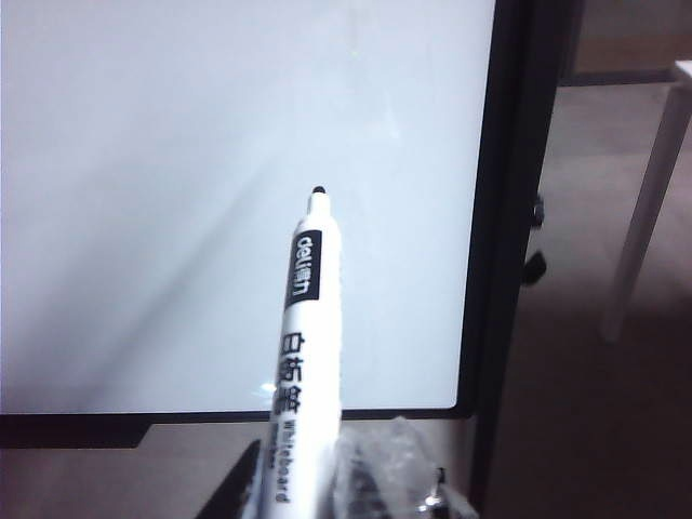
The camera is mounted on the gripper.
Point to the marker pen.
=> (300,324)
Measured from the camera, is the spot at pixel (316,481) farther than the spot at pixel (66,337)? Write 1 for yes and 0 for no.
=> 0
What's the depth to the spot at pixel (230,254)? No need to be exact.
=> about 15 inches
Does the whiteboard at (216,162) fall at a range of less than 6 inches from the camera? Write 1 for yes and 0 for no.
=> 0
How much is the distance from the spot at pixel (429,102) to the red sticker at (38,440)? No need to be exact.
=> There isn't a red sticker in this view.
